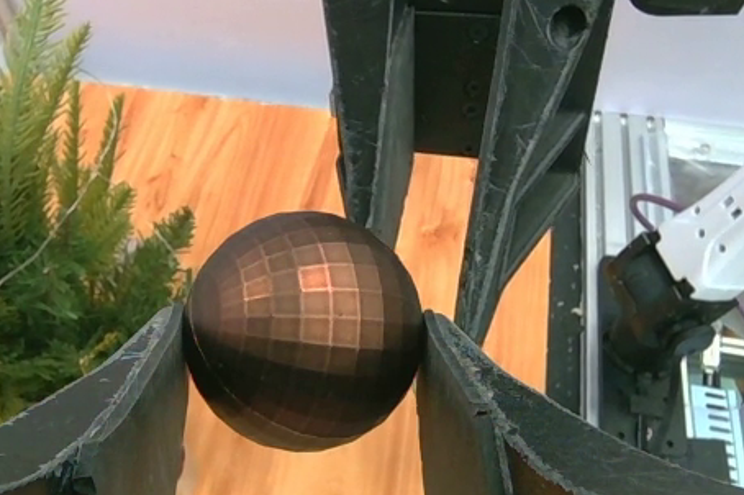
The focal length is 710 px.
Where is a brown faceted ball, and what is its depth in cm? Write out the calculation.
Location: (305, 313)
Opposite edges: (219, 415), (388, 246)
Size in the image = sqrt((388 - 219)**2 + (415 - 246)**2) = 239 px
Real size ~ 4.5 cm
Depth = focal length * real size / size in the image = 710 * 4.5 / 239 = 13.4 cm
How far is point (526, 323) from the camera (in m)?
0.683
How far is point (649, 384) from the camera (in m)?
0.629
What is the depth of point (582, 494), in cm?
6.2
